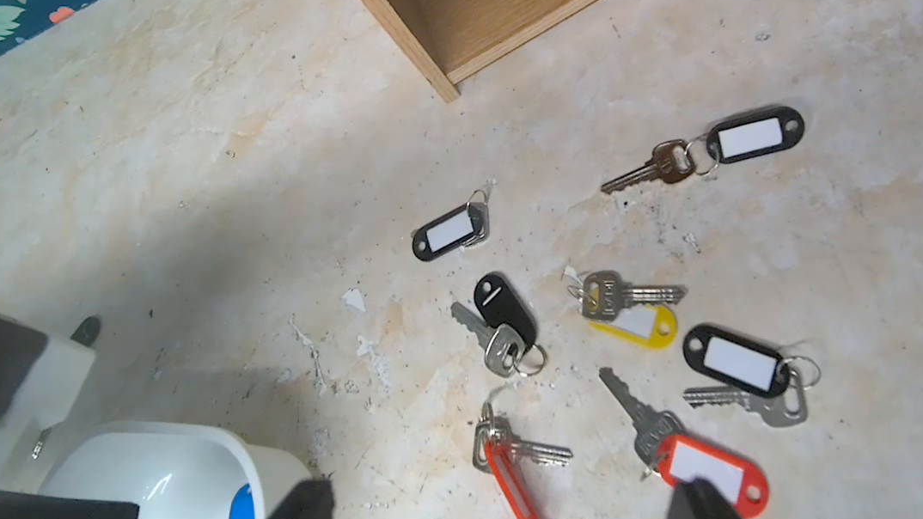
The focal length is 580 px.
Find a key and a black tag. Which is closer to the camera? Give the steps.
Key: at (673, 164), depth ≈ 32.4 cm
Black tag: at (730, 357), depth ≈ 27.6 cm
Comparison: 27.6 < 32.4
Closer: black tag
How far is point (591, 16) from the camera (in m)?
0.38
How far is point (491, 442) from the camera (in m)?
0.30
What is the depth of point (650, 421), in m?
0.28
